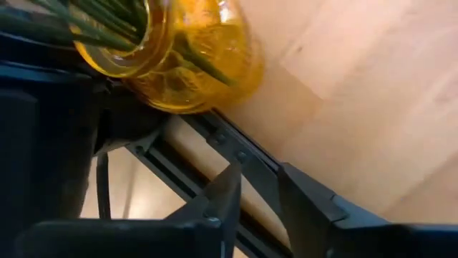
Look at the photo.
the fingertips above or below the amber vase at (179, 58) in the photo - below
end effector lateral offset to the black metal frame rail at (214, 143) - 0.023 m to the left
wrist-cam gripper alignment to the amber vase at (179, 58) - 0.034 m to the left and 0.051 m up
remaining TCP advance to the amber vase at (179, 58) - 0.013 m
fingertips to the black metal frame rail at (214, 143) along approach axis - 0.060 m
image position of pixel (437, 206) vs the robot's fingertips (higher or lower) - lower
